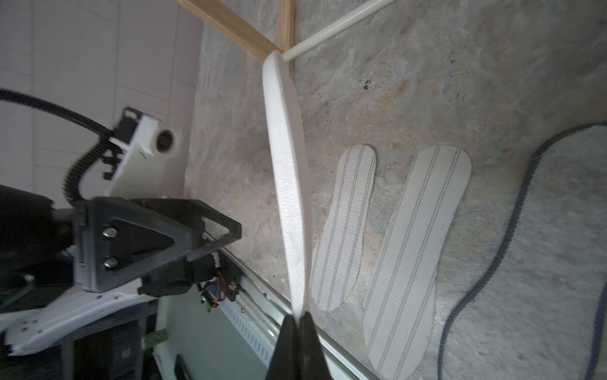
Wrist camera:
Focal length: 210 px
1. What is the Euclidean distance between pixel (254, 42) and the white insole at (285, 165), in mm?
about 295 mm
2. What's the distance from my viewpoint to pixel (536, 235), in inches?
about 6.9 in
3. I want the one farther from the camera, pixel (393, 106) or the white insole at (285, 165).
pixel (393, 106)
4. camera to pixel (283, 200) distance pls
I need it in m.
about 0.096 m
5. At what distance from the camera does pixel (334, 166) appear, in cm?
about 30.7 cm
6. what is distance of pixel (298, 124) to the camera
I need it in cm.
about 9.5 cm
